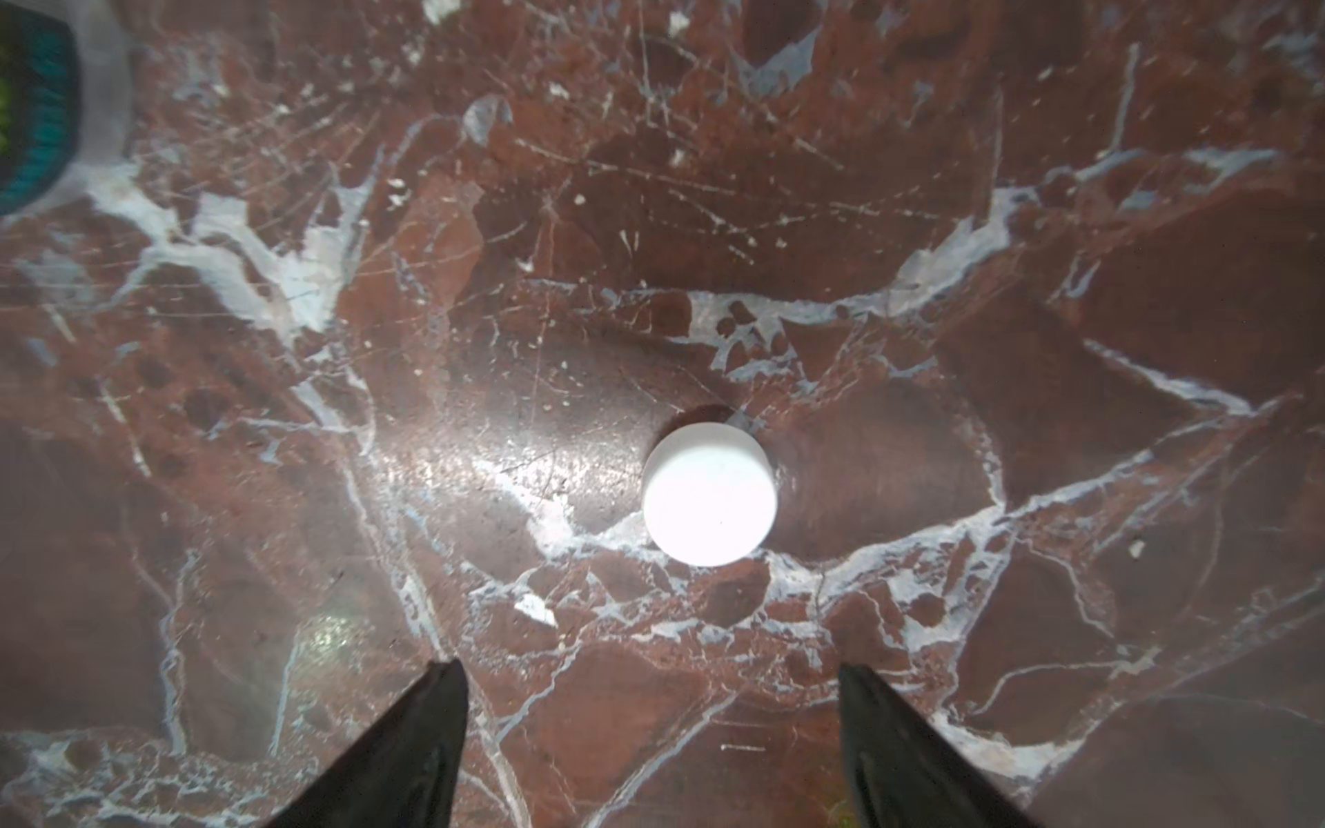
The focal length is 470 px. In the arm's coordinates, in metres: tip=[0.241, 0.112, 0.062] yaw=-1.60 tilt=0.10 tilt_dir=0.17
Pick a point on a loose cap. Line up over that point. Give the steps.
Loose cap: at (709, 495)
Spot straight below the gripper: (653, 538)
Offset right in the image ≈ 0.017 m
Offset up in the image ≈ 0.013 m
Image right, in the arm's axes = (cos(yaw), sin(yaw)) = (cos(-1.60), sin(-1.60)) = (-0.029, -1.000)
Image up, in the arm's axes = (-sin(yaw), cos(yaw)) = (1.000, -0.029)
Move = offset right × image right + offset up × image up = 0.017 × (-0.029, -1.000) + 0.013 × (1.000, -0.029) = (0.013, -0.017) m
Target = tip + move = (0.241, 0.112) + (0.013, -0.017) = (0.254, 0.095) m
Distance to move = √(0.013² + (-0.017)²) = 0.021 m
Lined up to begin with (within 0.02 m)? 0.021 ≥ 0.02, so no
